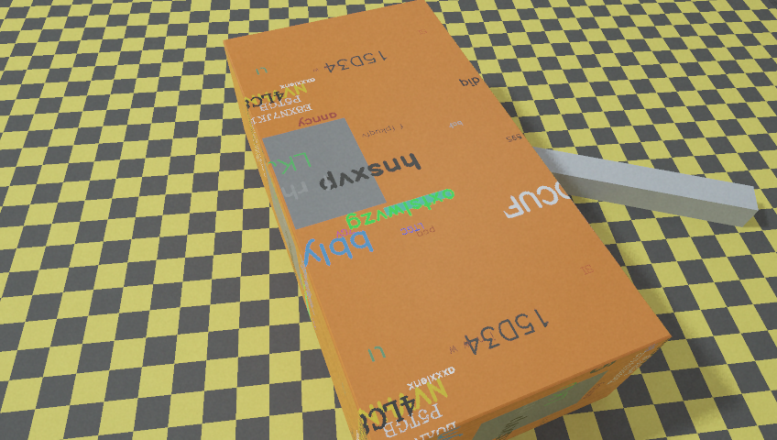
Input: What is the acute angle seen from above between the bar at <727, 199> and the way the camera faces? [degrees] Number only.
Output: 80
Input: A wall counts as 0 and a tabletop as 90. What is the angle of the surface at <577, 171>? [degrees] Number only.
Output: 89
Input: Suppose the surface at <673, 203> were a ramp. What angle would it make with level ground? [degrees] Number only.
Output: 90
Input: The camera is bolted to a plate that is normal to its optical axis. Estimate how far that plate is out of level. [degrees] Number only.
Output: 36
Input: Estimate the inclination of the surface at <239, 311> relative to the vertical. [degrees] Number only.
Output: 90
